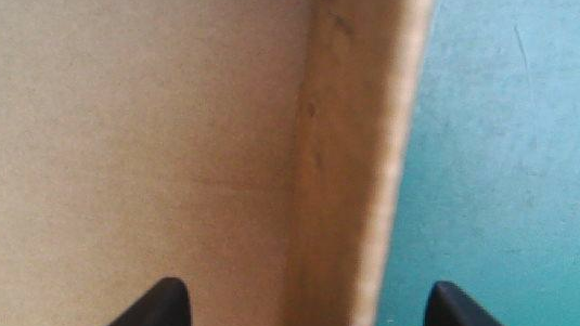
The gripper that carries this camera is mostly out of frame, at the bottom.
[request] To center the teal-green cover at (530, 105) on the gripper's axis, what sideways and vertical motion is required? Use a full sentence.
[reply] To aim the arm at the teal-green cover at (530, 105), jog it 6.6 centimeters right and 3.7 centimeters up.
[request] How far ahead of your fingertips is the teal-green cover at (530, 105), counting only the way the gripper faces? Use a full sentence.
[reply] Looking down the gripper's axis, the fingertips are behind the teal-green cover at (530, 105) by 5.2 centimeters.
